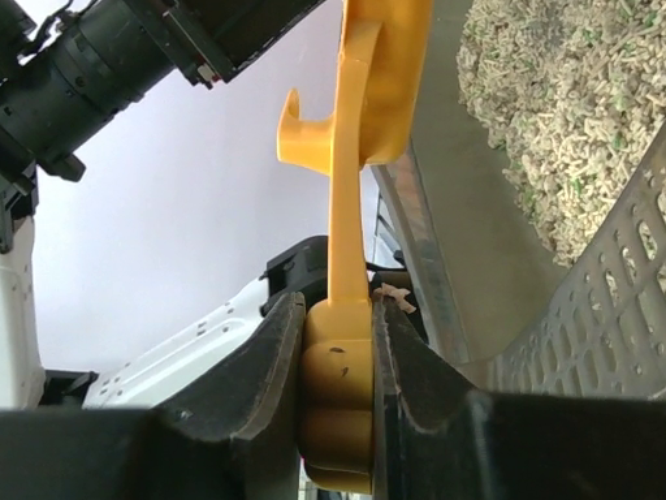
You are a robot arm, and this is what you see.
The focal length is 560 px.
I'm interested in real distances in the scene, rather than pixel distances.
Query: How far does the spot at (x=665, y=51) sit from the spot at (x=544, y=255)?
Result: 0.13 meters
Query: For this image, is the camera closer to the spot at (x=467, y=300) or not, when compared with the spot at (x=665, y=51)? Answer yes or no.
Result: no
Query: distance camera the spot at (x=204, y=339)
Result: 0.45 meters
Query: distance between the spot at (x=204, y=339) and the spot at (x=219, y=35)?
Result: 0.24 meters
